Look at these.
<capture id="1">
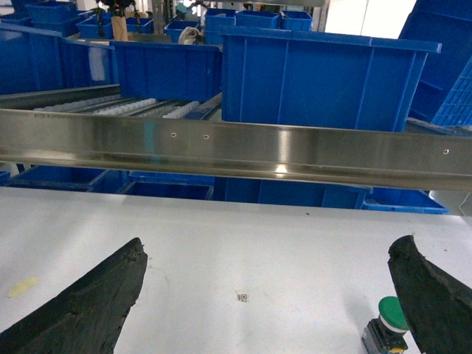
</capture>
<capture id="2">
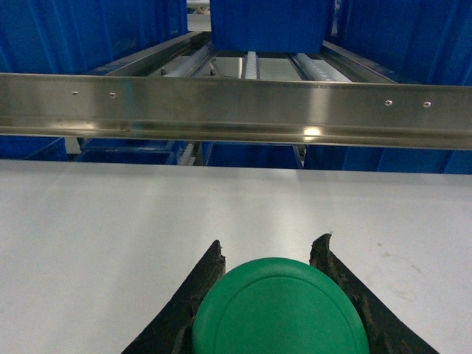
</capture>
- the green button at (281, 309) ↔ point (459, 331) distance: 0.37 m
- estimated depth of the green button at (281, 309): 0.06 m
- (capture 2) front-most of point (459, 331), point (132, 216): point (459, 331)
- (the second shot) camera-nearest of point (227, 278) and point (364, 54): point (227, 278)
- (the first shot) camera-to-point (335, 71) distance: 0.47 m
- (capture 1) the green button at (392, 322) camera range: 0.30 m
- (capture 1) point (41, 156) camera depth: 0.54 m
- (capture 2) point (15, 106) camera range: 0.44 m
